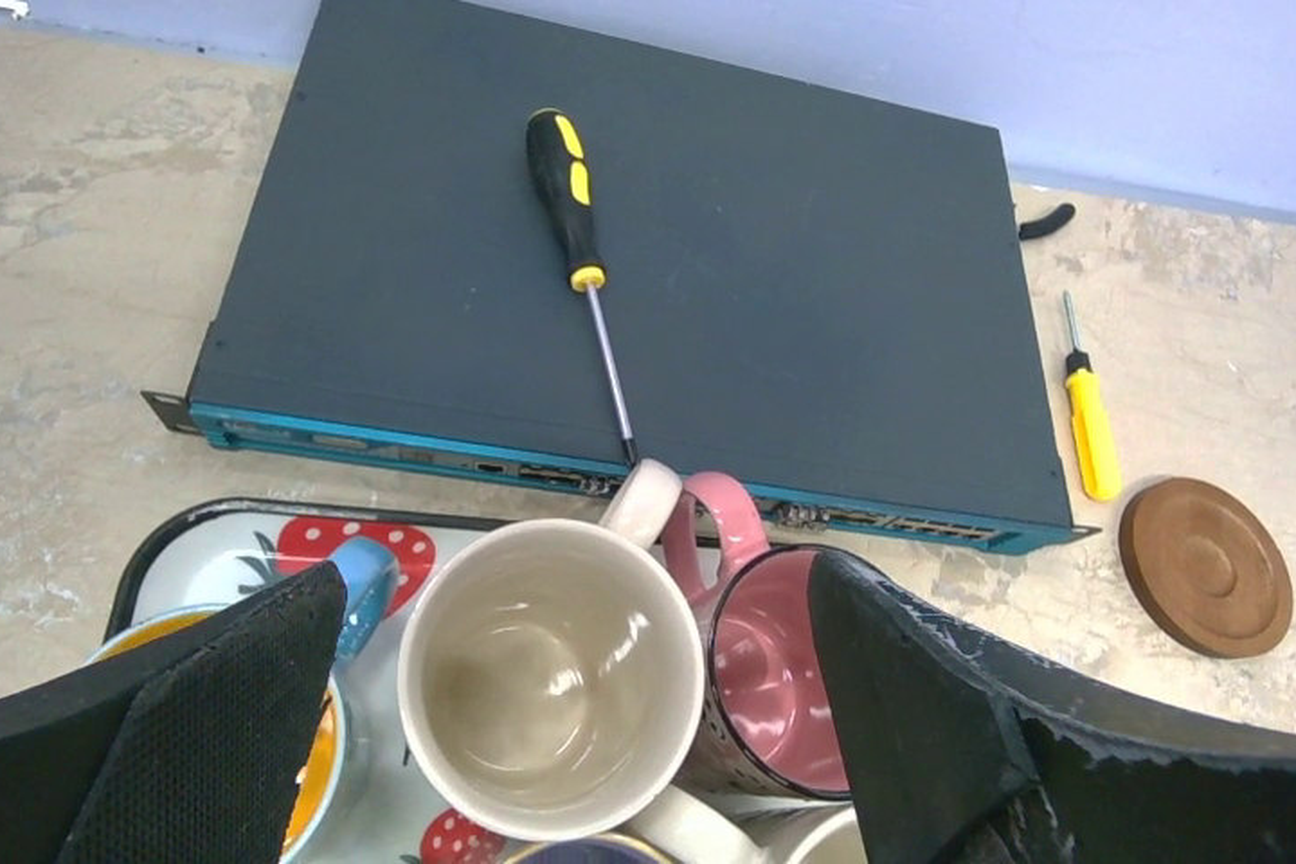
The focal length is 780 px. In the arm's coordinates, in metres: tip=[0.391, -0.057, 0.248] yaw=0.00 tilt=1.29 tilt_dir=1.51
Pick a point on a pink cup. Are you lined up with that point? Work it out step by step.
Pink cup: at (746, 765)
Where the gripper would land if lowered straight down: (496, 709)
Gap right in the picture ≈ 0.076 m
Gap up in the picture ≈ -0.027 m
Picture right, in the arm's axes = (cos(yaw), sin(yaw)) = (cos(0.00), sin(0.00)) = (1.000, 0.000)
Picture up, in the arm's axes = (-sin(yaw), cos(yaw)) = (0.000, 1.000)
Move = gap right · picture right + gap up · picture up = 0.076 · (1.000, 0.000) + (-0.027) · (0.000, 1.000) = (0.076, -0.027) m
New position = tip + move = (0.391, -0.057) + (0.076, -0.027) = (0.467, -0.084) m
Length of the move = √(0.076² + (-0.027)²) = 0.081 m
Lined up (within 0.02 m)? 0.081 ≥ 0.02, so no
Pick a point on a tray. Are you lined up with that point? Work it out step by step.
Tray: at (236, 544)
Where the gripper would land if lowered straight down: (496, 709)
Gap right in the picture ≈ -0.122 m
Gap up in the picture ≈ 0.068 m
Picture right, in the arm's axes = (cos(yaw), sin(yaw)) = (cos(0.00), sin(0.00)) = (1.000, 0.000)
Picture up, in the arm's axes = (-sin(yaw), cos(yaw)) = (0.000, 1.000)
Move = gap right · picture right + gap up · picture up = -0.122 · (1.000, 0.000) + 0.068 · (0.000, 1.000) = (-0.122, 0.068) m
New position = tip + move = (0.391, -0.057) + (-0.122, 0.068) = (0.269, 0.011) m
Length of the move = √((-0.122)² + 0.068²) = 0.140 m
Lined up (within 0.02 m)? 0.140 ≥ 0.02, so no
